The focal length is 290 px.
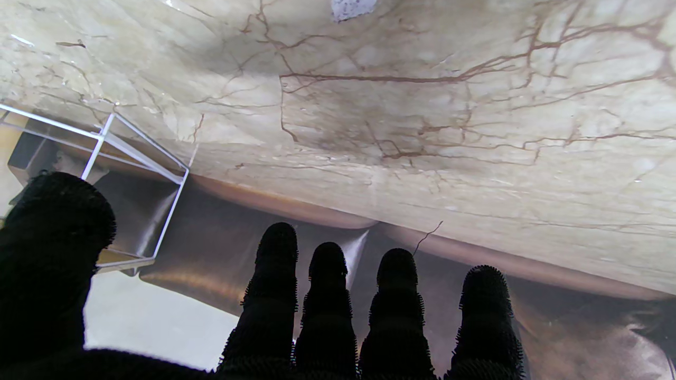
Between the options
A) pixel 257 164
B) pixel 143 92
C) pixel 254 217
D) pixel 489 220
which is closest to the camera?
pixel 143 92

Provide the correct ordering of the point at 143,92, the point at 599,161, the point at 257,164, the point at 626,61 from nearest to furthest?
1. the point at 626,61
2. the point at 599,161
3. the point at 143,92
4. the point at 257,164

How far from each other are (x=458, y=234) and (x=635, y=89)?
0.329 meters

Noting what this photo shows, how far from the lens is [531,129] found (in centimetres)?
12.9

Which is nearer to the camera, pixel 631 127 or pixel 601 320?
pixel 631 127

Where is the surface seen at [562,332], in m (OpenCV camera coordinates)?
(0.320, 0.183, 0.394)

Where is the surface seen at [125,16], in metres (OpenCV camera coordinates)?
(-0.095, -0.085, 0.132)

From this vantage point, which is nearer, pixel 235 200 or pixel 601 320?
pixel 601 320

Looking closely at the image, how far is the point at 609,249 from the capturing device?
0.881 ft

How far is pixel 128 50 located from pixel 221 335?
0.437 metres

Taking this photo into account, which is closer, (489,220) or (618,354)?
(489,220)

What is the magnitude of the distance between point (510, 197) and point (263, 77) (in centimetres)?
19.3

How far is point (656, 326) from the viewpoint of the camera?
374mm

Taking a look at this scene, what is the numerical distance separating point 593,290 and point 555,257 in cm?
10.0

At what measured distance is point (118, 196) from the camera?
1.959ft

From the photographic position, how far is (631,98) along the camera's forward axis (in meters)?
0.096

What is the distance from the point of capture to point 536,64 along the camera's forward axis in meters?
0.094

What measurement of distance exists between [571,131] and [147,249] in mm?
618

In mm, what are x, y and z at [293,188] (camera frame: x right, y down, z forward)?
(-55, -18, 430)

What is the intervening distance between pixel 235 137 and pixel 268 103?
7.8cm

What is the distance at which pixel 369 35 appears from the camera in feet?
0.339

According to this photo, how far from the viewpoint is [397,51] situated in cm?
10.7

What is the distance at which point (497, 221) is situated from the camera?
0.942ft
